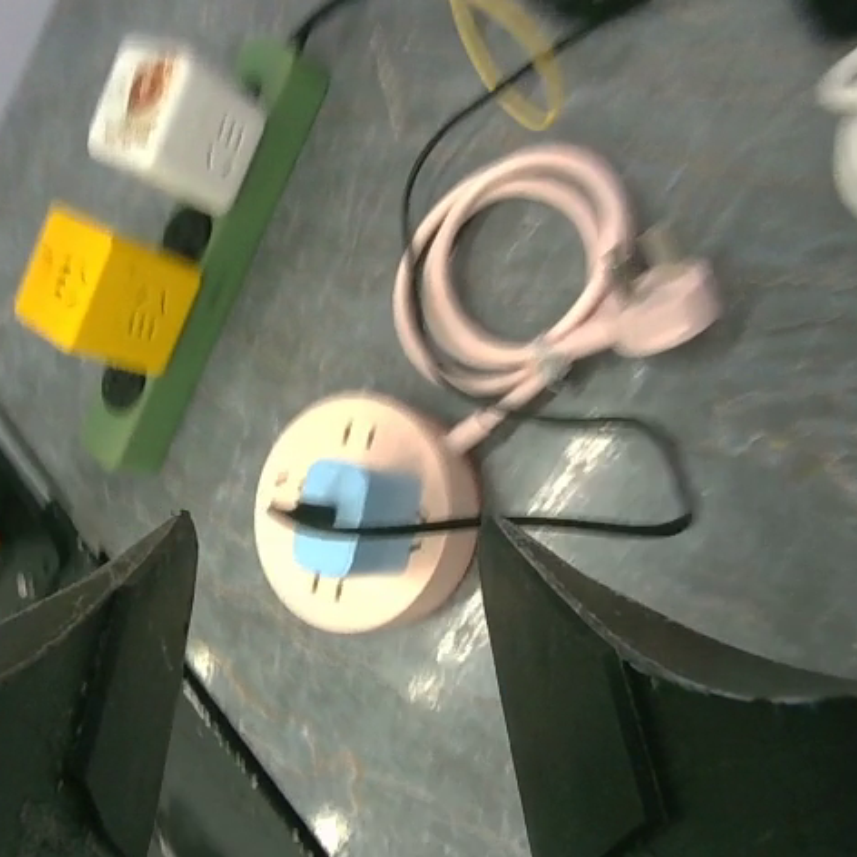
After a pan to centre the yellow cube seen at x=111, y=293 that goes twice as far as needed, on which side of centre does the yellow cube seen at x=111, y=293 end up, right or left?
(a) right
(b) left
-> a
If this image were projected onto a see-through screen, is the white adapter on the right or left for viewers behind the screen?
(a) right
(b) left
-> a
If a person looks straight into the lens, is the white adapter on their right side relative to the blue plug?
(a) yes
(b) no
-> a
Sliding the camera sideways to centre the yellow cube seen at x=111, y=293, which way should it move, left or right?
(a) right
(b) left
-> b
